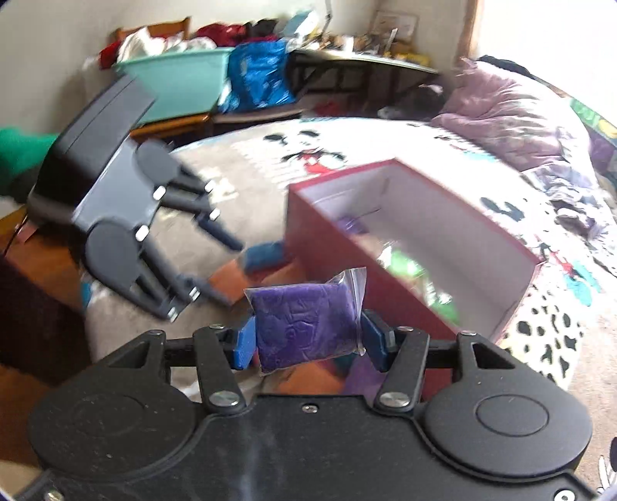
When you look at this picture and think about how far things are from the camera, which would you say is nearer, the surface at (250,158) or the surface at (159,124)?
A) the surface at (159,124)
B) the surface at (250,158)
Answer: B) the surface at (250,158)
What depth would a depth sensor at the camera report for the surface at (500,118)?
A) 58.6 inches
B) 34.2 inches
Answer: B) 34.2 inches
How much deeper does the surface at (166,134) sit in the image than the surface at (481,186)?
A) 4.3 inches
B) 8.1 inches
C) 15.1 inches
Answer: C) 15.1 inches
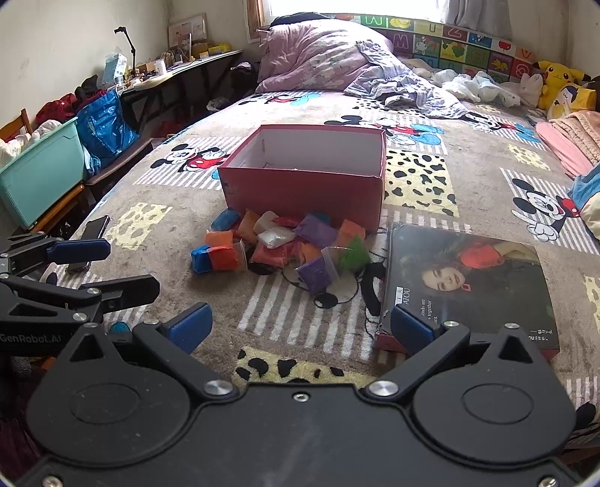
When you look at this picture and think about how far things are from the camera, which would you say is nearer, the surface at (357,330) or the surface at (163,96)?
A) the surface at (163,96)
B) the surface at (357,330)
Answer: B) the surface at (357,330)
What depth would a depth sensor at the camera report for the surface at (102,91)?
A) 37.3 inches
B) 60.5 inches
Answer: A) 37.3 inches
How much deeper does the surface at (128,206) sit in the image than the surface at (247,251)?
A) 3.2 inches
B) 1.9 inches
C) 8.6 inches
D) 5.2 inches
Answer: D) 5.2 inches
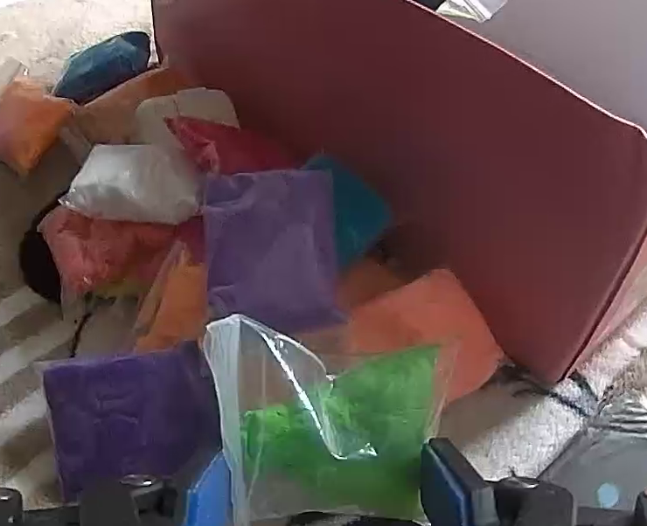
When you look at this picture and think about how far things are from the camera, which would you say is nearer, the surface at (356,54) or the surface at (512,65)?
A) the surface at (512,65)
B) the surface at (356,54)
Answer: A) the surface at (512,65)
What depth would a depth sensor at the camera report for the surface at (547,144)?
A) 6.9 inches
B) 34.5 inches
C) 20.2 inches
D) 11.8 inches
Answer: A) 6.9 inches
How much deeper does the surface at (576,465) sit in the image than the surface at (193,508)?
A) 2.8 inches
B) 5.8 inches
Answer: A) 2.8 inches
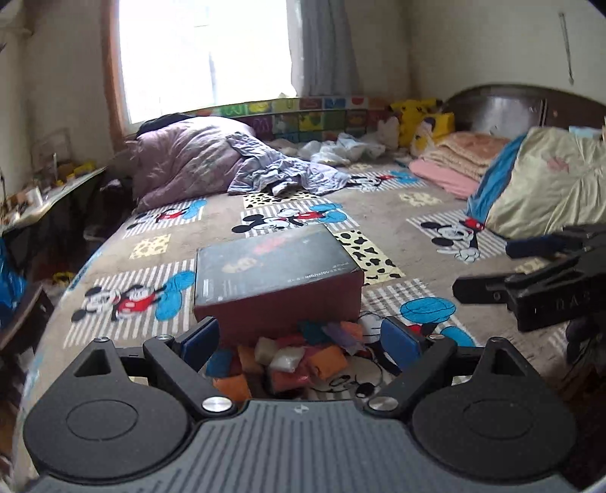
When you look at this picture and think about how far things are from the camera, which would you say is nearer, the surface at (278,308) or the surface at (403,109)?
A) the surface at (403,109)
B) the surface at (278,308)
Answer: B) the surface at (278,308)
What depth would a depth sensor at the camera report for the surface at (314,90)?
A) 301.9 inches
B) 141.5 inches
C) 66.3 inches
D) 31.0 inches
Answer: C) 66.3 inches
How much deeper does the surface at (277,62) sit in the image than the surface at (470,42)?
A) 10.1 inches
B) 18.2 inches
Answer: B) 18.2 inches
